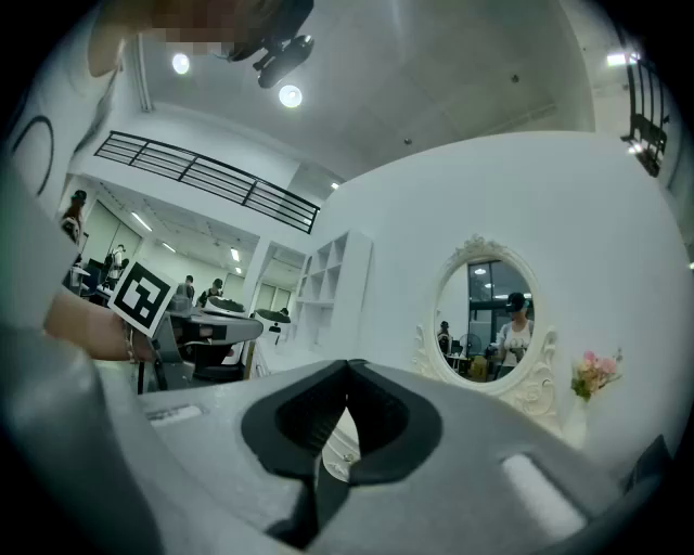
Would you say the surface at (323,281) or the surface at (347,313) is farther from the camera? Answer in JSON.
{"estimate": "surface at (323,281)"}
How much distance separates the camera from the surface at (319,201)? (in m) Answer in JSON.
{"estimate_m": 4.27}
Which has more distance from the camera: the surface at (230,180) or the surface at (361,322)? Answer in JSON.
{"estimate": "surface at (230,180)"}
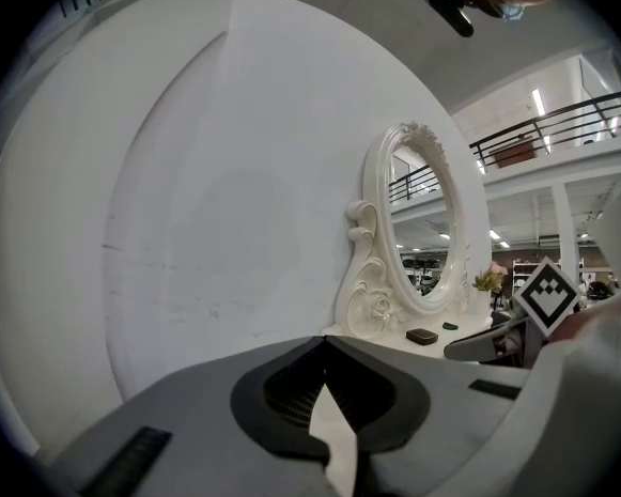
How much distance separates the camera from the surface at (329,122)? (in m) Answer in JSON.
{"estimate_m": 0.39}
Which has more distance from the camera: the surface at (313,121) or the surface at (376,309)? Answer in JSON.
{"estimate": "surface at (313,121)"}
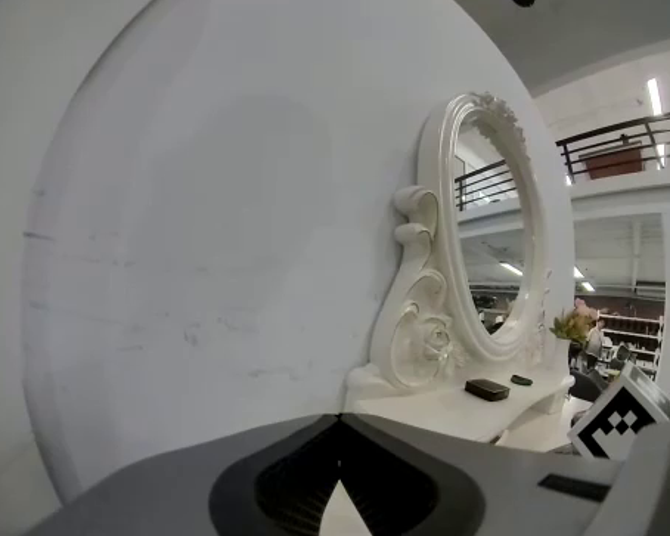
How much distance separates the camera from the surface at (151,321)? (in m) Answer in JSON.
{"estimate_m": 0.22}
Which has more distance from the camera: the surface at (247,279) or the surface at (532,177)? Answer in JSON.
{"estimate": "surface at (532,177)"}
